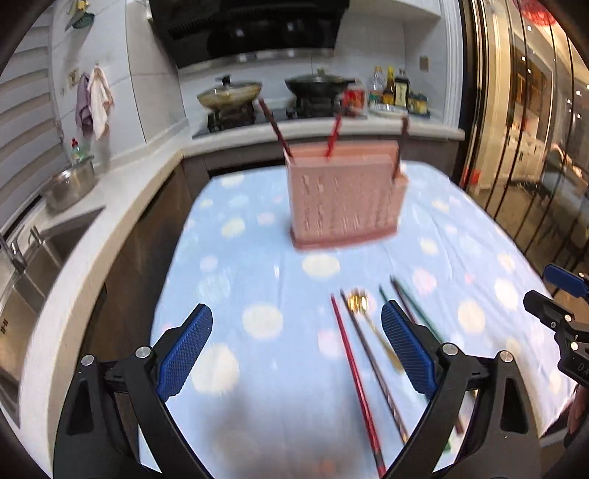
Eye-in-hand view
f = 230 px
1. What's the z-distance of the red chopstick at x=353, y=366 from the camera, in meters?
0.212 meters
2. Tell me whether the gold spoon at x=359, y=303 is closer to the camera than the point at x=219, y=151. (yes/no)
yes
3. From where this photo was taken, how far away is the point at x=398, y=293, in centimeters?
28.0 centimeters
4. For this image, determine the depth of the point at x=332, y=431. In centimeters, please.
16.0 centimeters
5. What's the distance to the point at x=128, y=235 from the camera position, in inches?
16.0 inches
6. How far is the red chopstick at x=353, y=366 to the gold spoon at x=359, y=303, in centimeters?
8.3 centimeters
